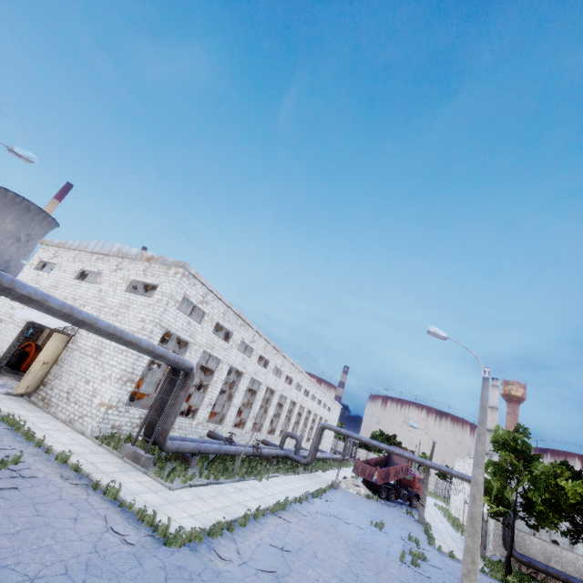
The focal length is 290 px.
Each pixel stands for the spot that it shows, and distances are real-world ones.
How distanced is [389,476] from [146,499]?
3093cm

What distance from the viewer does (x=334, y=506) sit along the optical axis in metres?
21.5

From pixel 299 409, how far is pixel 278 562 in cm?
3972

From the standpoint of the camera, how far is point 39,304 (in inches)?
365

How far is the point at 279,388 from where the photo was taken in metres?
37.5

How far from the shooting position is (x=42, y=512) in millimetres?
7992

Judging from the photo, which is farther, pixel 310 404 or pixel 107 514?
pixel 310 404

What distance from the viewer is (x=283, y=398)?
41.1m

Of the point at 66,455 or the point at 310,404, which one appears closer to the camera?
the point at 66,455

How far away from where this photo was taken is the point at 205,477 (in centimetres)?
1623

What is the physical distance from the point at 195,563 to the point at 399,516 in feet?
86.7

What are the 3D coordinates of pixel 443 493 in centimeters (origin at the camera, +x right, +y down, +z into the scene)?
(3756, 4997, 7219)

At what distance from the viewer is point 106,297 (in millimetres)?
21344

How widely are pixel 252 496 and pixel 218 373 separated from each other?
11.0 meters

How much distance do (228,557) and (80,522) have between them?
448 cm

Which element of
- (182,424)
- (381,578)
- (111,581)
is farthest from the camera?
(182,424)

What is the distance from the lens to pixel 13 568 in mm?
5883

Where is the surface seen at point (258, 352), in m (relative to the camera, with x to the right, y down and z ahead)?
(-3.55, 6.47, 31.16)

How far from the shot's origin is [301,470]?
31.9 m

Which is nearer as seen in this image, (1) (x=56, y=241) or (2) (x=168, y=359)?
(2) (x=168, y=359)

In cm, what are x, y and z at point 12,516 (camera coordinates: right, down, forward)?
(-705, 570, 736)

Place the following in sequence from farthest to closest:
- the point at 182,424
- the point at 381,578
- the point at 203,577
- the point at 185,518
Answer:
1. the point at 182,424
2. the point at 381,578
3. the point at 185,518
4. the point at 203,577

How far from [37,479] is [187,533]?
5234mm
